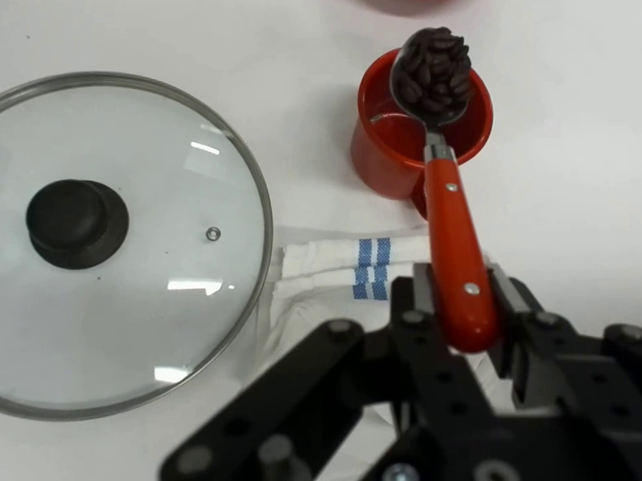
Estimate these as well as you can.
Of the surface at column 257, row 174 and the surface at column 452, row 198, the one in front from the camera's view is the surface at column 452, row 198.
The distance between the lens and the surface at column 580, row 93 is 0.430 m.
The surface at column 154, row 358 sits 0.344 m from the camera.
